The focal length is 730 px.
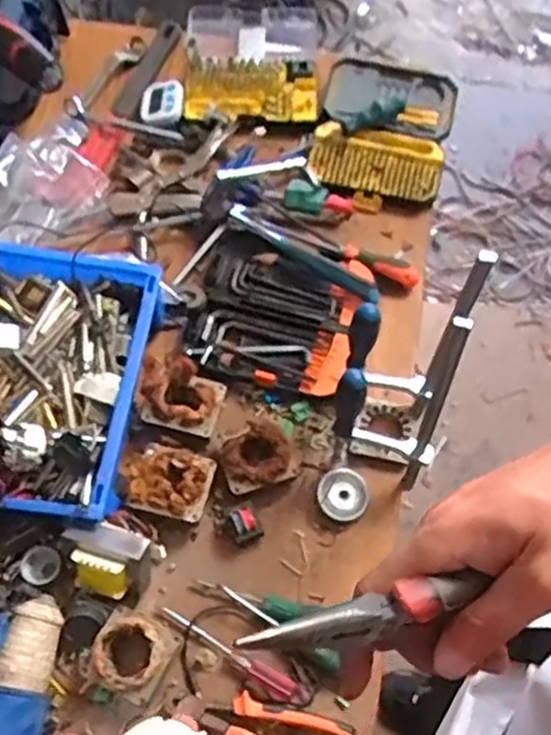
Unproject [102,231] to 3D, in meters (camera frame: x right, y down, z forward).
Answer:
(-0.229, -0.175, 1.056)

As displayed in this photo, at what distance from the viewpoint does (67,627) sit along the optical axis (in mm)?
764

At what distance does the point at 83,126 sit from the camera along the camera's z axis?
1116 mm

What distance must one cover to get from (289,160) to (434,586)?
92.2 centimetres

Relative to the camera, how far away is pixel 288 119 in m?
1.132

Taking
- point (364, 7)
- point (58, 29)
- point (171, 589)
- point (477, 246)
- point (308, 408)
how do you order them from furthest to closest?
point (364, 7) > point (477, 246) > point (58, 29) > point (308, 408) > point (171, 589)

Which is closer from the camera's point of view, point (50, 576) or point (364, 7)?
point (50, 576)

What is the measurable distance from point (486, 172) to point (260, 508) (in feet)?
5.411

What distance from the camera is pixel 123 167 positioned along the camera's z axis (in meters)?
1.112

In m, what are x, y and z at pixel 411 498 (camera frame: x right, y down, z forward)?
(0.300, 0.288, 1.554)

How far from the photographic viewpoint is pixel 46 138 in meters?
1.060

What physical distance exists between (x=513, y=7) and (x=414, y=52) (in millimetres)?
454

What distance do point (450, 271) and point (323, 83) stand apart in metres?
0.928

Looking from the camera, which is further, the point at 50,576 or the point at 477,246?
the point at 477,246

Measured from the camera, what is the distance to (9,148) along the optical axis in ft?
3.461

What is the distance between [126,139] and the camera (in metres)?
1.128

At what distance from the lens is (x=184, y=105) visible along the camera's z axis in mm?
1144

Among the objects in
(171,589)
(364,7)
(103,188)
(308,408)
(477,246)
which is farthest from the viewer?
(364,7)

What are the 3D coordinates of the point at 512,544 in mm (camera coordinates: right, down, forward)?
(87, 65, 254)

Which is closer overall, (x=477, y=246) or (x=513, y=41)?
(x=477, y=246)

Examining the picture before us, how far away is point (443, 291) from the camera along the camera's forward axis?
1935 millimetres

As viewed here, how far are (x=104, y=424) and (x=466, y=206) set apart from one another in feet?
5.118

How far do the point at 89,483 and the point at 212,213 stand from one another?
427 mm
